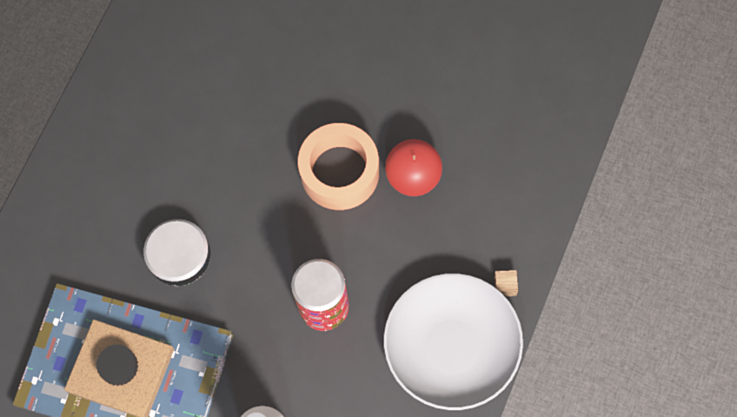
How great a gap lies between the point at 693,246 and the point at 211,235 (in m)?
1.26

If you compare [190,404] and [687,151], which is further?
[687,151]

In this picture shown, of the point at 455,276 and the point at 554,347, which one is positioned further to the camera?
the point at 554,347

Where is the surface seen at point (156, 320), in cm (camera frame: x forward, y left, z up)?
(167.2, 27.8, -14.6)

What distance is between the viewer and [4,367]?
168.0 cm

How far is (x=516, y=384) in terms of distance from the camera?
8.365ft

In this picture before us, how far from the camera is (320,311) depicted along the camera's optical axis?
1.57 metres

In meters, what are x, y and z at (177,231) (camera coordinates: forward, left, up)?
(1.694, 0.253, -0.031)

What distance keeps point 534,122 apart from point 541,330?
0.90 m

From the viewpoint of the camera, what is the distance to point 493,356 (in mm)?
1659

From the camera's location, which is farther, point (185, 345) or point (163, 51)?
point (163, 51)

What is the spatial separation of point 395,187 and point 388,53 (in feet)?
0.71

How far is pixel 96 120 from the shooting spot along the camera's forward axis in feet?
5.85

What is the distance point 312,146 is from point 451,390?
37.2 centimetres

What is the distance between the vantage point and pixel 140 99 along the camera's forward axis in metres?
1.79

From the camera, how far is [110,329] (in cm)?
164.6

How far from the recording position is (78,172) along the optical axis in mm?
1760
